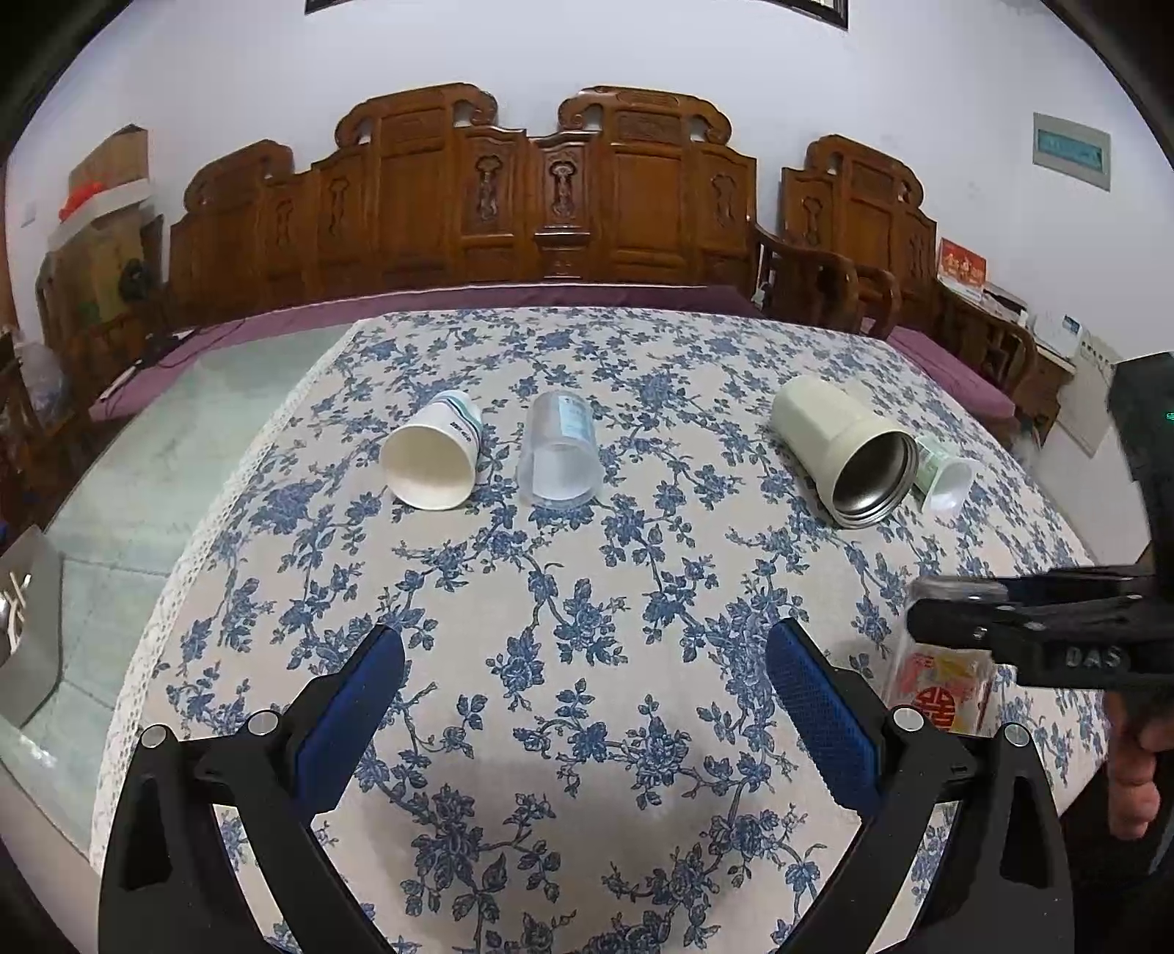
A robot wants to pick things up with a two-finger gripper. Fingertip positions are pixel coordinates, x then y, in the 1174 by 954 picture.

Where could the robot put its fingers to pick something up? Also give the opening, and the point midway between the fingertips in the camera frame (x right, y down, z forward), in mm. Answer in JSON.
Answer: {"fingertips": [[510, 445], [605, 447]], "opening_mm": 73, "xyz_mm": [-21, -40, 340]}

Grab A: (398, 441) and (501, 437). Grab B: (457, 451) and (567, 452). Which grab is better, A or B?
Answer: A

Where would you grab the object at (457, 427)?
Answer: [[373, 458], [490, 457]]

